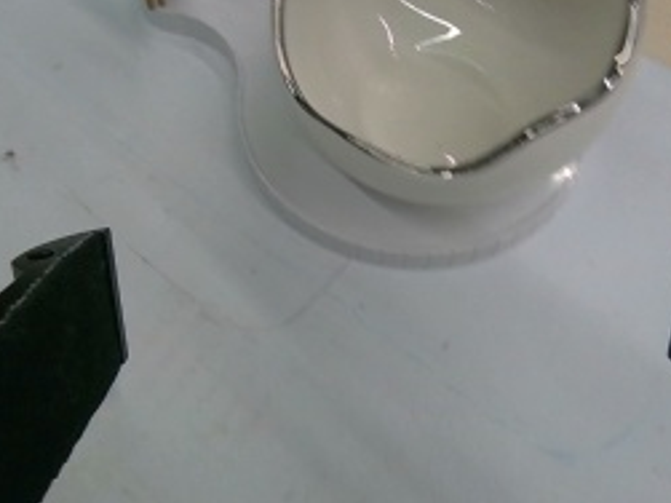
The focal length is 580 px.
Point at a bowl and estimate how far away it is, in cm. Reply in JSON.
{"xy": [458, 12], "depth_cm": 26.4}
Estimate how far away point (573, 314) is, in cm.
24.3
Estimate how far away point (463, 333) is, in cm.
24.0
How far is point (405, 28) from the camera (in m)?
0.273
